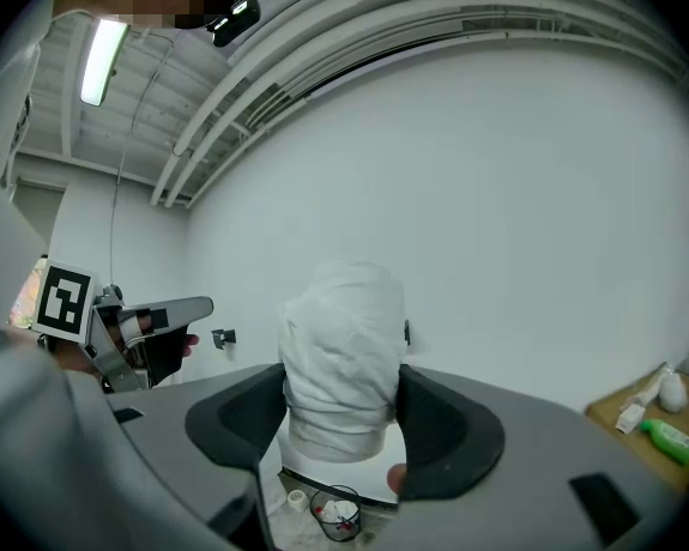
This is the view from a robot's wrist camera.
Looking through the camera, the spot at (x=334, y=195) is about 82.2 cm away.
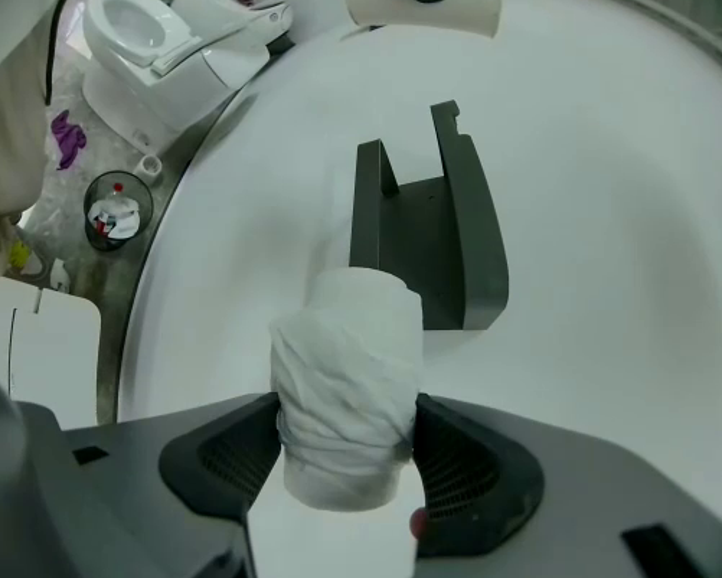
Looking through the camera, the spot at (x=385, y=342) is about 8.0 cm away.
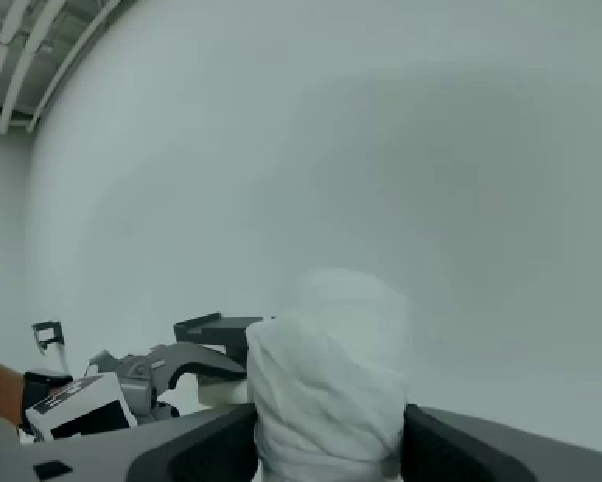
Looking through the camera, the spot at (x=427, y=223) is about 24.7 cm away.
